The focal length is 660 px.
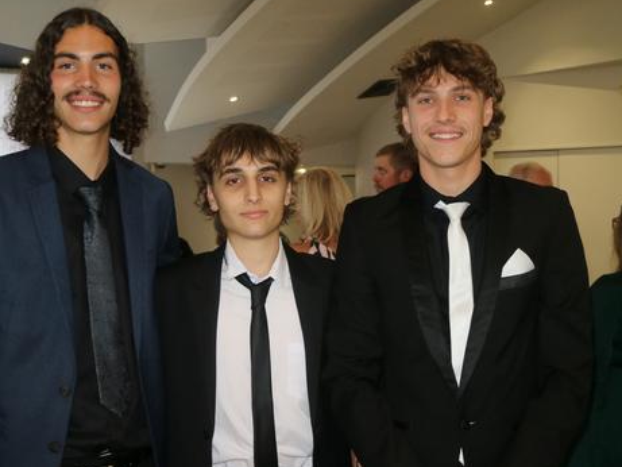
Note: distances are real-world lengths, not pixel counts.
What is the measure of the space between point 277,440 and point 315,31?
7.68 metres

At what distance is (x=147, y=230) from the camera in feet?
6.06

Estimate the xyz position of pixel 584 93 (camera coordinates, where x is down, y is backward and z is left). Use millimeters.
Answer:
(-1666, -7986, -3263)

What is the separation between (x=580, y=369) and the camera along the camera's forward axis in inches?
62.2

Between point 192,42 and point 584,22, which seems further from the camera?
point 192,42

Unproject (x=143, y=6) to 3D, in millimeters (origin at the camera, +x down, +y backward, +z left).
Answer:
(-2352, -6752, 1732)

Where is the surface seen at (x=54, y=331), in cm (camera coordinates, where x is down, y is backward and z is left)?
(24, -159, 63)

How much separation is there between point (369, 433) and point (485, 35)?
8.24 m

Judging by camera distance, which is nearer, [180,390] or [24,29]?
[180,390]

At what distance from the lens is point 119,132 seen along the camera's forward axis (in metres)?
2.11

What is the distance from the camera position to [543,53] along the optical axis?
822 centimetres

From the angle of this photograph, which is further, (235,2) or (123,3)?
(235,2)

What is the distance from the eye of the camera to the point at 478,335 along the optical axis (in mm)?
1534

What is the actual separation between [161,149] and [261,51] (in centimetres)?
361

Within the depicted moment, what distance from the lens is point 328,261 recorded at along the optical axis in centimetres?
203

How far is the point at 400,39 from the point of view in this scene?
8.57 meters

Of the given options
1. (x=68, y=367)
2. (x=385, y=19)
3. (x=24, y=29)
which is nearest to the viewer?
(x=68, y=367)

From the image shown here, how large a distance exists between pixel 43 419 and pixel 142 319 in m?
0.34

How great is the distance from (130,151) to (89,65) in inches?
15.2

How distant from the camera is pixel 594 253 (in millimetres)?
7938

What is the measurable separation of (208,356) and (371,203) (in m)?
0.61

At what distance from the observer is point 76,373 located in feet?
5.29

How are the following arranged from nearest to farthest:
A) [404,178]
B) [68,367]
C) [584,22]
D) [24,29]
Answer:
[68,367]
[404,178]
[24,29]
[584,22]
